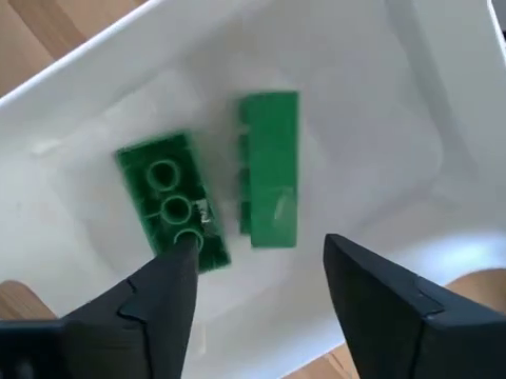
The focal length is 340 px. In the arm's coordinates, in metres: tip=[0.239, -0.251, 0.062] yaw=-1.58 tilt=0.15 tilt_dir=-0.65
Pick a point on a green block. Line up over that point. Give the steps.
Green block: at (156, 162)
Going straight down, the gripper lands at: (241, 195)
Gap right in the image ~ -0.039 m
Gap up in the image ~ 0.020 m
Image right, in the arm's axes = (cos(yaw), sin(yaw)) = (cos(-1.58), sin(-1.58)) = (-0.009, -1.000)
Image up, in the arm's axes = (-sin(yaw), cos(yaw)) = (1.000, -0.009)
Move = gap right * image right + gap up * image up = -0.039 * (-0.009, -1.000) + 0.020 * (1.000, -0.009) = (0.020, 0.039) m
Target = tip + move = (0.239, -0.251) + (0.020, 0.039) = (0.259, -0.212) m
Length of the move = sqrt(0.020**2 + 0.039**2) = 0.044 m
Lined up already (within 0.02 m)? 0.044 >= 0.02, so no
